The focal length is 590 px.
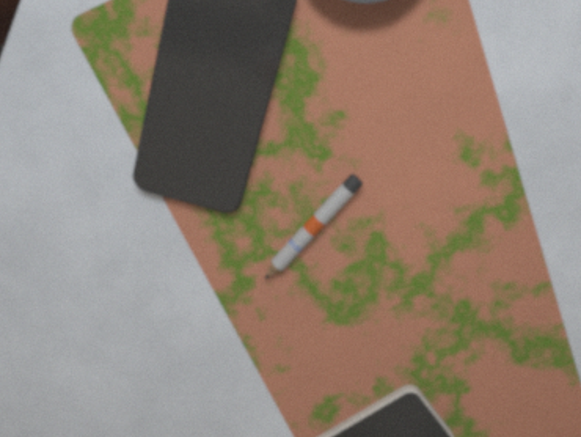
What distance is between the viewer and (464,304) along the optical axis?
42.5 cm

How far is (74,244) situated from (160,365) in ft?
0.365

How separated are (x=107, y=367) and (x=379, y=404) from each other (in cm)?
20.9

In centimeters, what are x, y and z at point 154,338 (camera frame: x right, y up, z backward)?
(-10.0, -8.9, -43.2)

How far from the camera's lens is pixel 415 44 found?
362mm

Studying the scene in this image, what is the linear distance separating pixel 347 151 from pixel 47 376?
11.02 inches

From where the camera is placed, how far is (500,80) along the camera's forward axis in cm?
37.0

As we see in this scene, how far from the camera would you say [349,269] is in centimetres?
41.4

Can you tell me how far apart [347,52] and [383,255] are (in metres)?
0.139

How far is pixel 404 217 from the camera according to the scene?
1.316ft

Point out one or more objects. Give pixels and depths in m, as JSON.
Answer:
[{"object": "pen", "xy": [314, 224], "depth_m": 0.391}, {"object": "phone", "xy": [212, 79], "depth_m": 0.360}]

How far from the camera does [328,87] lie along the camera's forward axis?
370 mm

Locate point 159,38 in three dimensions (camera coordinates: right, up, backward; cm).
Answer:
(-7.9, 10.8, -36.0)

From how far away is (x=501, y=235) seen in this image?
406mm

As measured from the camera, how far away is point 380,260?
41.2cm
